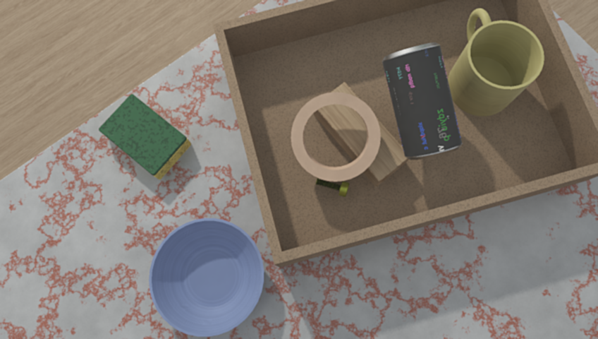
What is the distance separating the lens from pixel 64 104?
1.54 meters

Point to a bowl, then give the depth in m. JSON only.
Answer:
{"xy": [206, 277], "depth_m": 0.585}

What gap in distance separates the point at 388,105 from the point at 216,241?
0.28 m

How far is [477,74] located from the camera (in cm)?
54.6

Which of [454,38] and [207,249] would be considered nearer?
[207,249]

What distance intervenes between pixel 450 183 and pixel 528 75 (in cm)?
15.9

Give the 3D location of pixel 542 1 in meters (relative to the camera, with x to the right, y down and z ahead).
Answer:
(0.296, -0.203, 0.582)

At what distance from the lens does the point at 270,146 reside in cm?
62.4

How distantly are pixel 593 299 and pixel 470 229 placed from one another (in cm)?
16.1

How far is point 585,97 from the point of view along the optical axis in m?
0.55

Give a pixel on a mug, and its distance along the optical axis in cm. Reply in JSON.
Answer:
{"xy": [496, 62], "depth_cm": 63.8}

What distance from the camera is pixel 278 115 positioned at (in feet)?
2.08

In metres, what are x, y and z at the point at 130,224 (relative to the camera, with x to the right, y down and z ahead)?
(-0.214, 0.070, 0.608)

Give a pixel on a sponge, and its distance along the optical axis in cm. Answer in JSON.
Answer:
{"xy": [145, 136], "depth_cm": 60.5}

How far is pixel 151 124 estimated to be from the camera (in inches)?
23.97

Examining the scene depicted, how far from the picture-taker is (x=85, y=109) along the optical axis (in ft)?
5.04

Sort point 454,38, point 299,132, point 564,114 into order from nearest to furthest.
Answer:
point 299,132 < point 564,114 < point 454,38

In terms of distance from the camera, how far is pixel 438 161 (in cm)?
61.2

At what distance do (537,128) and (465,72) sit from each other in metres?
0.14

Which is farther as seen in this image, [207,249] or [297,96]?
[297,96]
